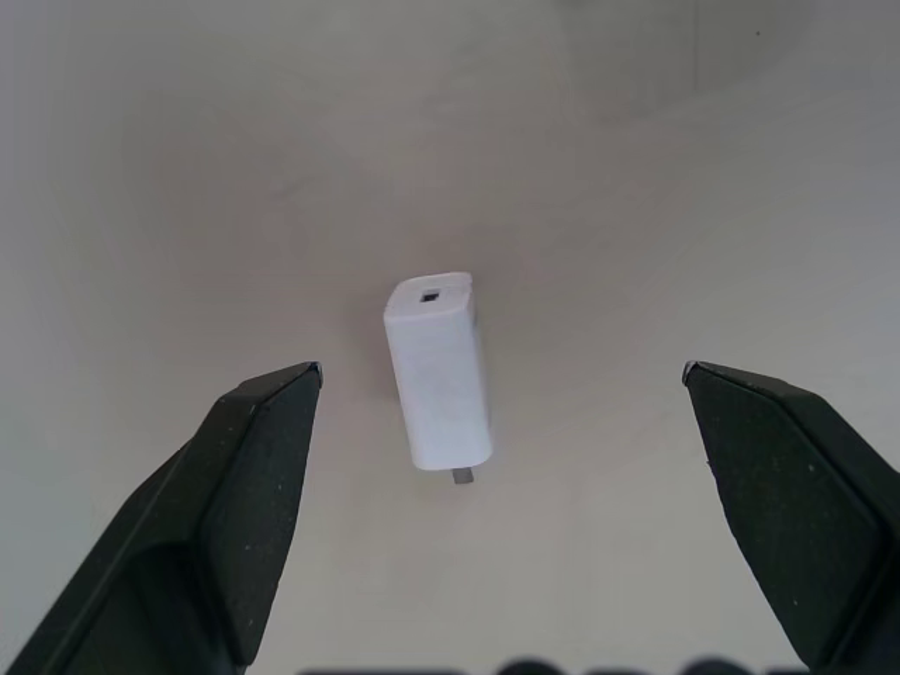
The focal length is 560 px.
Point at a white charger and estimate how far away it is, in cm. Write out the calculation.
Pixel: (439, 371)
Opposite edges: (424, 275), (449, 471)
Size in pixels = √((449 - 424)² + (471 - 275)²) = 198 px
Real size ≈ 5.8 cm
Distance = focal length × real size / size in pixels = 560 × 5.8 / 198 = 16.4 cm
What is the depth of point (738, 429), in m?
0.085
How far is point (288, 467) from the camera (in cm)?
8.4
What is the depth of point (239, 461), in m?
0.066
